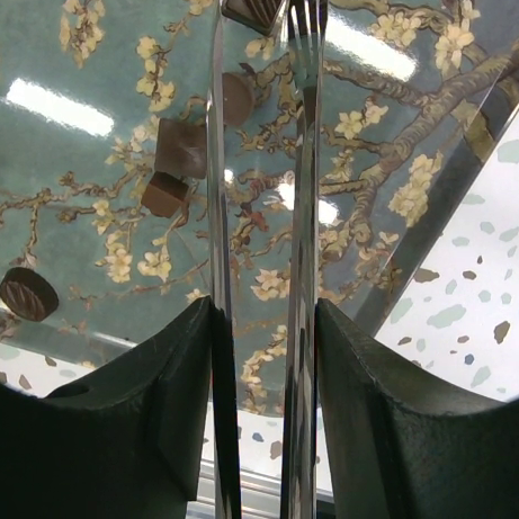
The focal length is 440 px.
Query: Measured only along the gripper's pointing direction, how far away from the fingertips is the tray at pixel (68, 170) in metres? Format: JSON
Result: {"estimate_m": 0.110}
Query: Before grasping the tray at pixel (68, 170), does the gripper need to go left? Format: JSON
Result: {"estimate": true}
